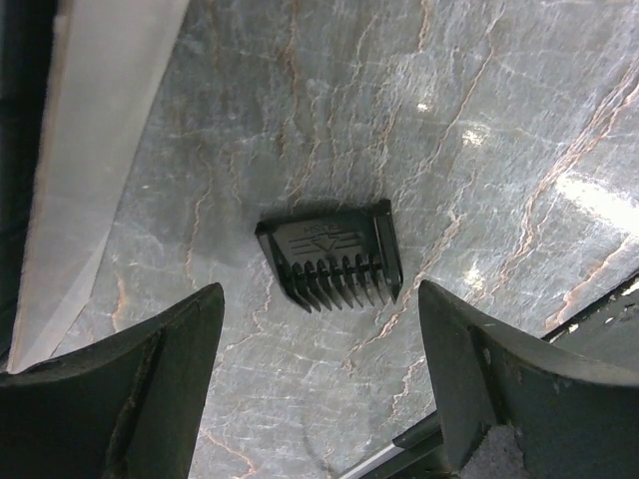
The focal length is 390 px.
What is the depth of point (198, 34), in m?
0.108
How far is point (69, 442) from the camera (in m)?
0.061
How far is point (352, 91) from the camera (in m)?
0.114
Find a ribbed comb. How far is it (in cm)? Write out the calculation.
Position in the image: (335, 259)
Edges: (273, 271), (396, 249)
Span in pixels = √((396 - 273)² + (271 - 249)²) = 125 px
True span ≈ 4.7 cm
Distance = focal length × true span / span in pixels = 390 × 4.7 / 125 = 14.7 cm
